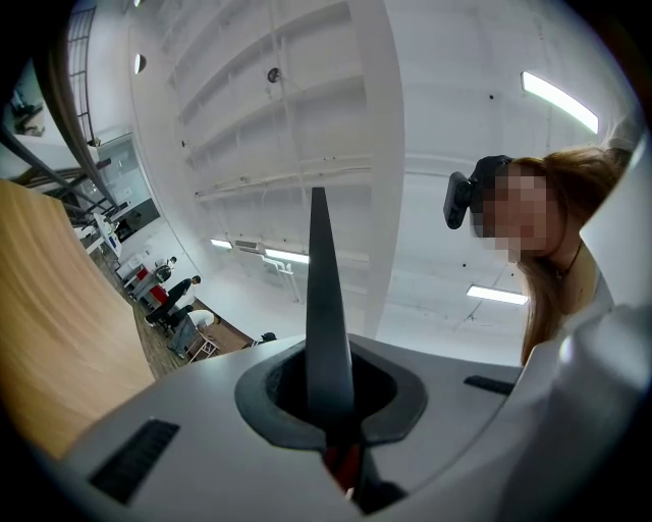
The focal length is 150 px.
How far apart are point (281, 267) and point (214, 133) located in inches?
153.16

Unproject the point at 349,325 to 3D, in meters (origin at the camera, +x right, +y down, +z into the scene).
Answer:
(0.603, 1.597, 3.515)

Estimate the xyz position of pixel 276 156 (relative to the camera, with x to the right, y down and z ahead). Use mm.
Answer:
(-924, -1977, 2572)

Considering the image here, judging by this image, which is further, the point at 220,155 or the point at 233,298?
the point at 233,298

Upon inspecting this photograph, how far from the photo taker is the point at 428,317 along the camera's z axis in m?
3.043

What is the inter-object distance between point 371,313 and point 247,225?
4040 millimetres

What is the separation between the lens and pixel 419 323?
9.842 ft

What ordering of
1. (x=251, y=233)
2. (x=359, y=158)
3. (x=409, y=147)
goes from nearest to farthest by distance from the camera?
(x=409, y=147)
(x=359, y=158)
(x=251, y=233)

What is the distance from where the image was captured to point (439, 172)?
1.695 m

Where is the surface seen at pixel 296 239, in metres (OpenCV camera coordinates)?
(-0.666, -0.487, 3.636)

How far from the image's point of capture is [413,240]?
246.0 centimetres

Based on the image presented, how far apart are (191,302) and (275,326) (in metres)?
3.893

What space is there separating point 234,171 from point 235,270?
144.53 inches

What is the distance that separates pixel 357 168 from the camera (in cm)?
212.9

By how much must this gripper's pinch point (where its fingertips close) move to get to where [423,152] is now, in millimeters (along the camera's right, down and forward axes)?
(1333, -1513, 1532)

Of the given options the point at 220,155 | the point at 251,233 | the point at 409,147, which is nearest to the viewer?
the point at 409,147

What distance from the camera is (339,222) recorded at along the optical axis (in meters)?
2.896

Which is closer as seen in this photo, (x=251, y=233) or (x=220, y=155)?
(x=220, y=155)

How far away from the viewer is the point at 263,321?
12.456ft

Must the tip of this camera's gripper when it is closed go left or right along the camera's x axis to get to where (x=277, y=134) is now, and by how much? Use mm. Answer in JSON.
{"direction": "left", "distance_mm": 866}

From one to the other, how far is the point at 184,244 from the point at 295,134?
5.389 metres

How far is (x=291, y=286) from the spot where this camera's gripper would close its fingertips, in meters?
3.878

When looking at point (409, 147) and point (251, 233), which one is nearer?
point (409, 147)

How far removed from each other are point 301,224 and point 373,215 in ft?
7.801

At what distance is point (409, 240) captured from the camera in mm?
2501

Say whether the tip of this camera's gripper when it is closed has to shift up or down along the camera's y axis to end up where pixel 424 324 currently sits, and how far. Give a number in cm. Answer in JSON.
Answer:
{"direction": "down", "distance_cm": 140.7}

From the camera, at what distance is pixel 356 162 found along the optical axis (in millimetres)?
2094
